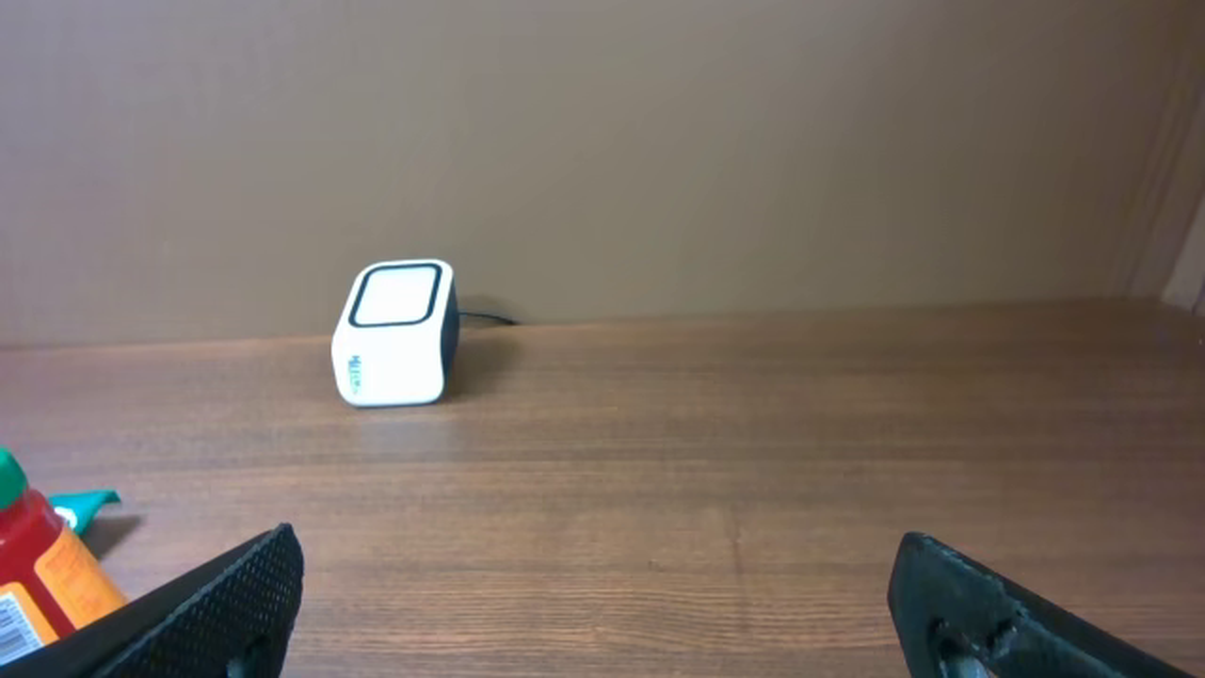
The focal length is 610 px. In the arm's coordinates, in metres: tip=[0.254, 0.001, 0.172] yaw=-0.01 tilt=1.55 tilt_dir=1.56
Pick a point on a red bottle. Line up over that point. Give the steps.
Red bottle: at (61, 594)
Spot straight below the gripper: below the image
Gap right in the image ≈ -0.180 m
Gap up in the image ≈ 0.071 m
Image right, in the arm's axes = (cos(yaw), sin(yaw)) = (cos(-0.01), sin(-0.01)) = (1.000, -0.010)
Image up, in the arm's axes = (-sin(yaw), cos(yaw)) = (0.010, 1.000)
Move = gap right × image right + gap up × image up = -0.180 × (1.000, -0.010) + 0.071 × (0.010, 1.000) = (-0.179, 0.073) m
New position = tip + move = (0.254, 0.001) + (-0.179, 0.073) = (0.075, 0.074) m
Length of the move = √((-0.179)² + 0.073²) = 0.193 m
Lined up before moving (within 0.02 m)? 0.193 ≥ 0.02, so no
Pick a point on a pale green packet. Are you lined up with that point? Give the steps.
Pale green packet: at (78, 507)
Spot straight below the gripper: below the image
Gap right in the image ≈ -0.332 m
Gap up in the image ≈ 0.221 m
Image right, in the arm's axes = (cos(yaw), sin(yaw)) = (cos(-0.01), sin(-0.01)) = (1.000, -0.010)
Image up, in the arm's axes = (-sin(yaw), cos(yaw)) = (0.010, 1.000)
Move = gap right × image right + gap up × image up = -0.332 × (1.000, -0.010) + 0.221 × (0.010, 1.000) = (-0.330, 0.224) m
New position = tip + move = (0.254, 0.001) + (-0.330, 0.224) = (-0.076, 0.225) m
Length of the move = √((-0.330)² + 0.224²) = 0.399 m
Lined up (within 0.02 m)? 0.399 ≥ 0.02, so no
